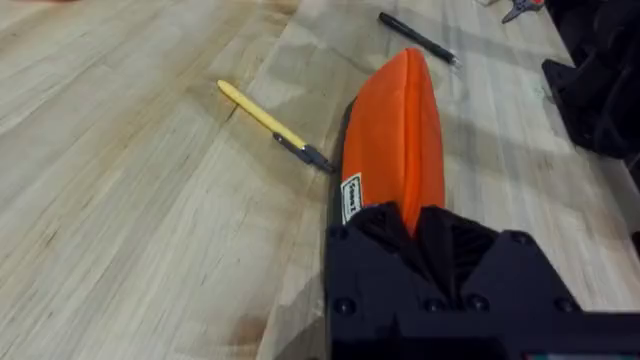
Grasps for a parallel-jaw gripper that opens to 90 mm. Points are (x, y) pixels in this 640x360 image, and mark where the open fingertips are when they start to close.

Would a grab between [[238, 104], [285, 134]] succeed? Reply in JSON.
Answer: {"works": false, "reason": "too_narrow"}

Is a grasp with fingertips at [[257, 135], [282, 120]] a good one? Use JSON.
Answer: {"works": true}

